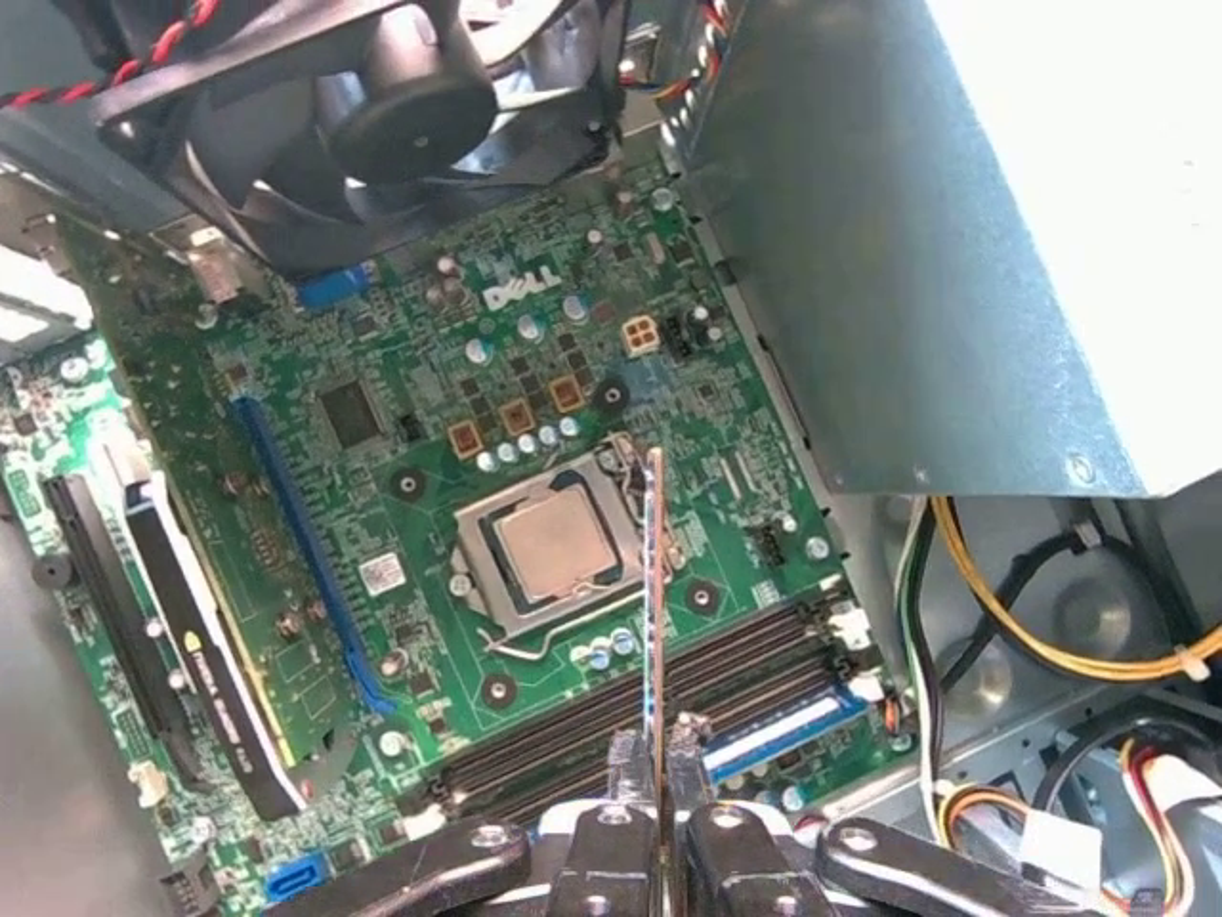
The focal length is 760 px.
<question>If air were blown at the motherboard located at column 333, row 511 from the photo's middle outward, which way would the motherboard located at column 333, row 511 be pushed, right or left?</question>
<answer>left</answer>
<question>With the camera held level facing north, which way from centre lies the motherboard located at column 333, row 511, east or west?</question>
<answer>west</answer>
